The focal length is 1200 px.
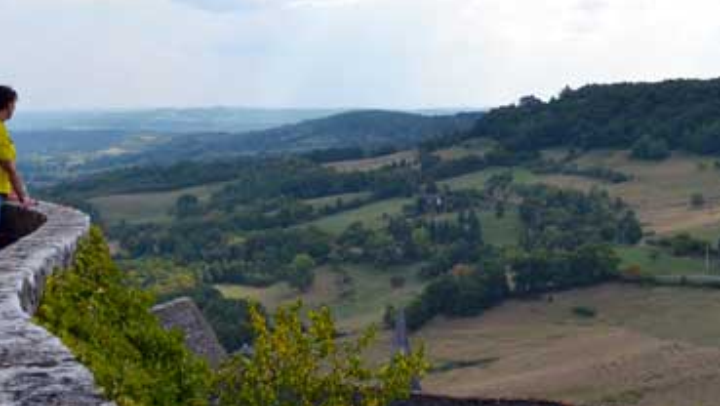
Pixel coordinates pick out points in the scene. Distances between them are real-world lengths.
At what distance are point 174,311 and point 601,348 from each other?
53423mm

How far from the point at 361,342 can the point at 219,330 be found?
37622 millimetres

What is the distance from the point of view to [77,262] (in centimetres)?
862

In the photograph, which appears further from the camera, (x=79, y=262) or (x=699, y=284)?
(x=699, y=284)

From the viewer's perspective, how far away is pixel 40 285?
725 cm

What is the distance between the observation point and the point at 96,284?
27.5 feet

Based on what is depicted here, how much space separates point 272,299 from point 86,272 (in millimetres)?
70638

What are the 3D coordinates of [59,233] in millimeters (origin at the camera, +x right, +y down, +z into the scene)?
(-2250, 229, 9058)

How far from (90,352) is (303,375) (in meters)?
6.14

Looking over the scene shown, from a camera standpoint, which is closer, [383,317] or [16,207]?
[16,207]

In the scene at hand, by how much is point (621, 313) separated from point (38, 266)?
71700mm

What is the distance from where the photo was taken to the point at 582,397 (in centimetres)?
5954

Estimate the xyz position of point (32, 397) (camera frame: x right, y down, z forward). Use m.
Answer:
(-1.15, 0.68, 4.23)

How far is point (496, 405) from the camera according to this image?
1542 cm

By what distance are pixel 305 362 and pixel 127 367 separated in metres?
5.72

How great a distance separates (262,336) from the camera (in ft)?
41.3

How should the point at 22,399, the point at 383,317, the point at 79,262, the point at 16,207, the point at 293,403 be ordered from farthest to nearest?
the point at 383,317 → the point at 293,403 → the point at 16,207 → the point at 79,262 → the point at 22,399

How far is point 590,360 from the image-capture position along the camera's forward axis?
6624cm

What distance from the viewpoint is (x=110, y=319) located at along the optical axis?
25.8 ft

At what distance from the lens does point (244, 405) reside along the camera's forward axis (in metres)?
12.3

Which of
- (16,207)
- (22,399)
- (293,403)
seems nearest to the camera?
(22,399)

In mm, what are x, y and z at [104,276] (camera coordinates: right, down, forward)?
(-1861, 535, 8786)
